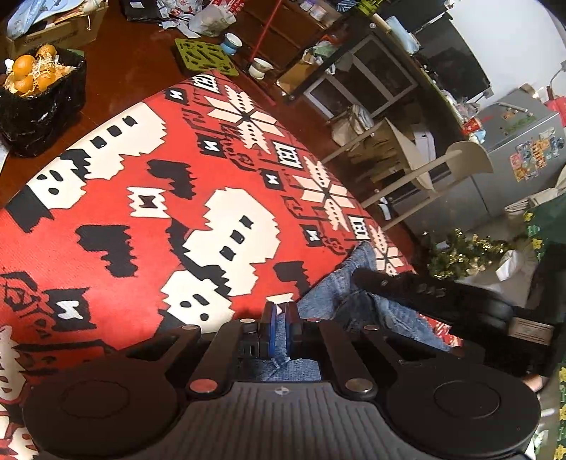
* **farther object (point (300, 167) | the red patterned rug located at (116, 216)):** point (300, 167)
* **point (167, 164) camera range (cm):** 18.5
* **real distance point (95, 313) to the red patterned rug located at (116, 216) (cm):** 6.3
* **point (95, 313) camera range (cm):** 11.3
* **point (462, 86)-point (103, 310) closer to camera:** point (103, 310)
